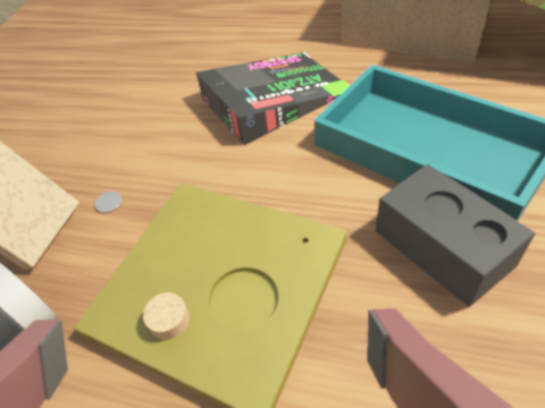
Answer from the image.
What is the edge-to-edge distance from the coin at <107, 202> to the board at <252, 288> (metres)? 0.04
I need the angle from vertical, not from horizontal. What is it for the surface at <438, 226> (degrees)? 90
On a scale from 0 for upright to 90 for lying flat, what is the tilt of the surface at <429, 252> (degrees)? 0
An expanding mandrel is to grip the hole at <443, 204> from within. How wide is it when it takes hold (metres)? 0.02
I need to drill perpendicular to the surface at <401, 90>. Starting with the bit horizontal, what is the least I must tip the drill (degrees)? 0
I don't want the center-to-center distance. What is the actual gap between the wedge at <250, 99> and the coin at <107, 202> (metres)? 0.10
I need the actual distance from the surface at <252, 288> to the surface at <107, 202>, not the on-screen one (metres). 0.13
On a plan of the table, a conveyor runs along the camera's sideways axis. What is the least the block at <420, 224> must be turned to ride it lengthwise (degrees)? 52
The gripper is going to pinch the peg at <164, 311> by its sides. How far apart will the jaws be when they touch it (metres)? 0.02
